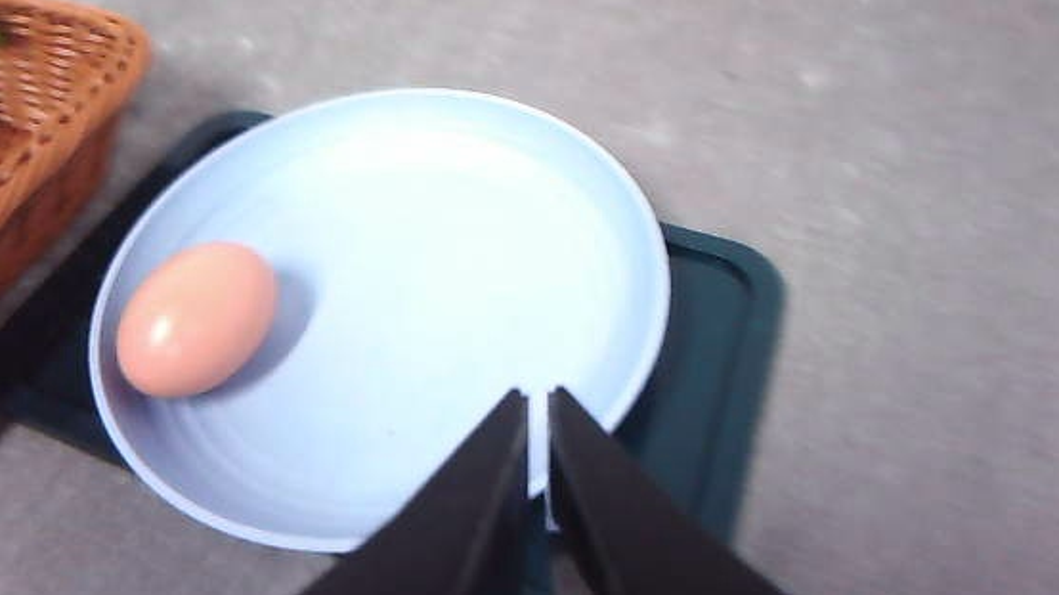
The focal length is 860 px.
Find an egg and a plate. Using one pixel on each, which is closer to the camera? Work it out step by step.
Egg: at (195, 316), depth ~ 28.0 cm
Plate: at (383, 305), depth ~ 32.5 cm
Compare the depths: 28.0 < 32.5
Answer: egg
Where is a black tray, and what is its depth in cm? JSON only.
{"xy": [719, 324], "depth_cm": 32.4}
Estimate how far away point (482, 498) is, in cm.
8.9
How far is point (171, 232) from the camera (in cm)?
33.1
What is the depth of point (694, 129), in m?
0.40
